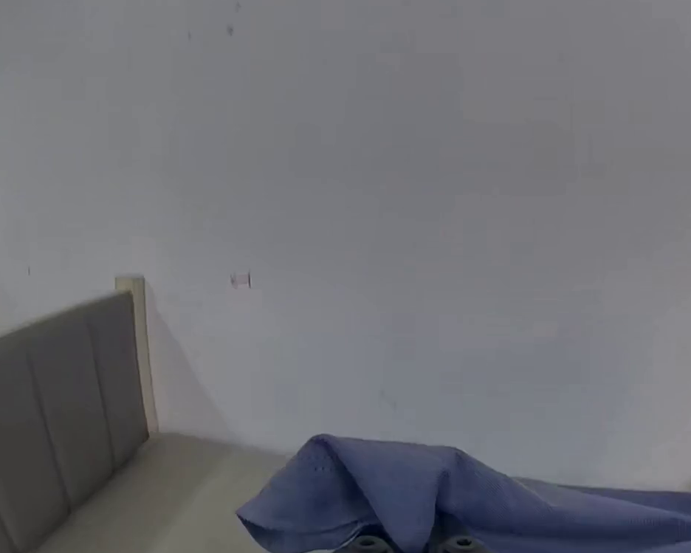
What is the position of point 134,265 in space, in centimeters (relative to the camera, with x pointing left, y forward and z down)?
(50.5, 93.8, -3.9)

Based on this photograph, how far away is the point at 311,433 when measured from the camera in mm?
903

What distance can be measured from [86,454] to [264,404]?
1.356 ft

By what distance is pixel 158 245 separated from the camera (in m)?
0.916

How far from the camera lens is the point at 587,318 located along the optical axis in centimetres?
73.6

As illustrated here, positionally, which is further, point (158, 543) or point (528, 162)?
point (528, 162)

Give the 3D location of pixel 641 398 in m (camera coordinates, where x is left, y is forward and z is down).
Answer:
(-0.638, 0.725, 0.251)

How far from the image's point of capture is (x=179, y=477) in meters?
0.781

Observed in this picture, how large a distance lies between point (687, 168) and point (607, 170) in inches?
7.49

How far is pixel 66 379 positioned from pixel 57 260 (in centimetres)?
47.7

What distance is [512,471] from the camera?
0.809 meters

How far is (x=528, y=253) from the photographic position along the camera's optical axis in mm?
748

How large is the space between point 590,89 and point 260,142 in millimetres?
658

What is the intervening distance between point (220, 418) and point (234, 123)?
0.666m

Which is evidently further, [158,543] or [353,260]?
[353,260]

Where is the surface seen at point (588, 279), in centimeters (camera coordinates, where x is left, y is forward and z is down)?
(-47.1, 72.6, -0.6)

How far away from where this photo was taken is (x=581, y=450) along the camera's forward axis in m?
0.768

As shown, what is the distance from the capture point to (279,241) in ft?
2.796

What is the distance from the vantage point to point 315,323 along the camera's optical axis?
2.823 feet

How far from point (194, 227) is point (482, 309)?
630 mm

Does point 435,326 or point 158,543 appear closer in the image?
point 158,543
